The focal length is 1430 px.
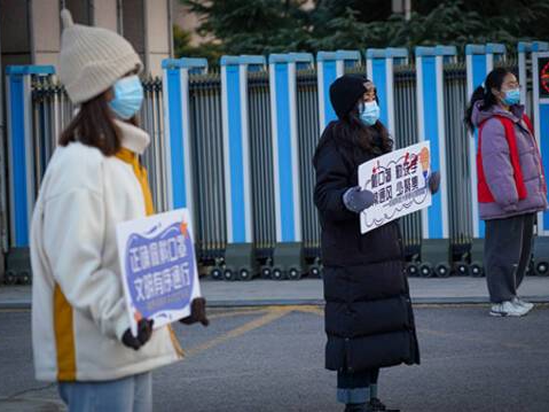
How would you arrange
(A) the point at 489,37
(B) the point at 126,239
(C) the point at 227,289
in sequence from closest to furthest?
(B) the point at 126,239 → (C) the point at 227,289 → (A) the point at 489,37

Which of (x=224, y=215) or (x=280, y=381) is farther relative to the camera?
(x=224, y=215)

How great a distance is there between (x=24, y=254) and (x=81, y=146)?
9807 mm

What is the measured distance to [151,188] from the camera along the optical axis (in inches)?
573

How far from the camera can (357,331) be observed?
7139 mm

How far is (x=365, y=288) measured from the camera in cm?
715

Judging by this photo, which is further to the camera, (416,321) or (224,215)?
(224,215)

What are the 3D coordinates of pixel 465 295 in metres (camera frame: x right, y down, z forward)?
(1.63, 0.76, 12.20)

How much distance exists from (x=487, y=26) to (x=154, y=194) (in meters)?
12.3

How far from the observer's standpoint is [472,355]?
9565 mm

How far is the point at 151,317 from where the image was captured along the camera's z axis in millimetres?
4639

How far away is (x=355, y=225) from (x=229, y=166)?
686 centimetres

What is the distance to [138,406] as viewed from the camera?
486 centimetres

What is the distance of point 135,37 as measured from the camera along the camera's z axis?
17.6 meters

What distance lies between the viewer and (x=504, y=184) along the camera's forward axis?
35.0 feet

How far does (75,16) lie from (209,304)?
5.42m

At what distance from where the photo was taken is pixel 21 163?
1440cm

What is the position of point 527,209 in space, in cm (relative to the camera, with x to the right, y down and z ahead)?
(191, 3, 1080)

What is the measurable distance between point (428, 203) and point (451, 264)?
5.81 m

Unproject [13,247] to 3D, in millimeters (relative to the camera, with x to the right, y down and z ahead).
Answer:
(-2620, 414, 14387)

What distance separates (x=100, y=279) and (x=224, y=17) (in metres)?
23.0

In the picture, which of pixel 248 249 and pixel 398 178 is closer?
pixel 398 178

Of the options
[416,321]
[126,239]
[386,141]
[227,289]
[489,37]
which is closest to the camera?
[126,239]
